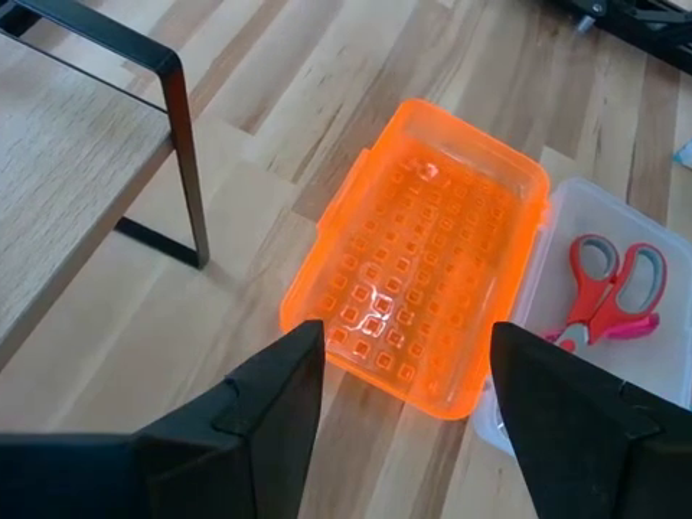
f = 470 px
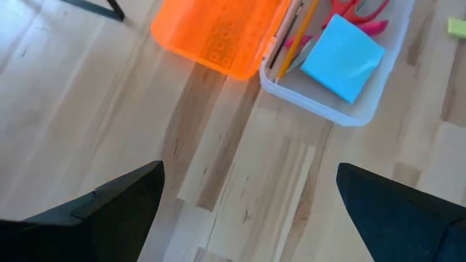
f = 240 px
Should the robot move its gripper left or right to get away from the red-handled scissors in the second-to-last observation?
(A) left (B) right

A

